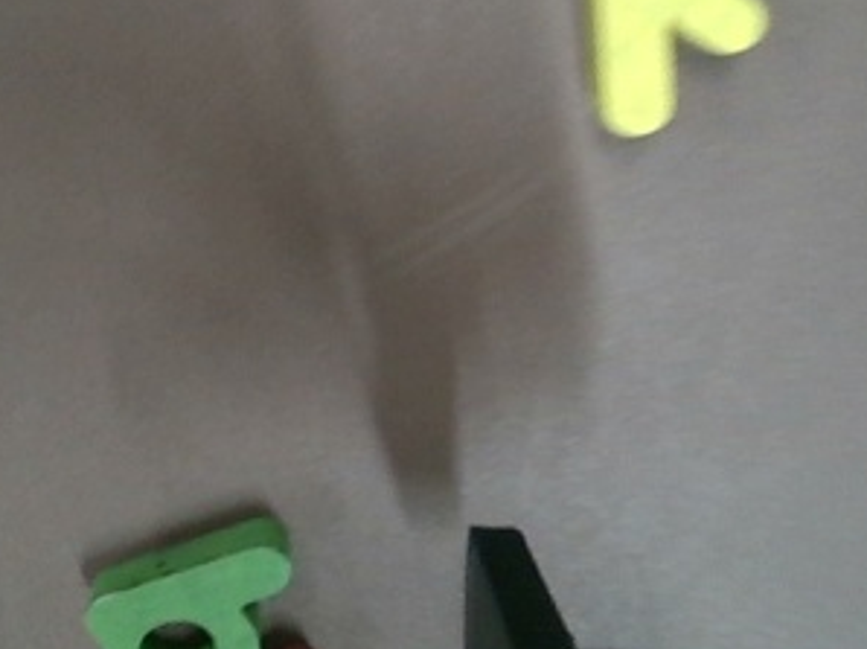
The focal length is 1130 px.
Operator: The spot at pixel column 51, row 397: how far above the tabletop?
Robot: The spot at pixel column 51, row 397 is 0.0 cm above the tabletop.
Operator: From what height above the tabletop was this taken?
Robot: The camera is 15.4 cm above the tabletop.
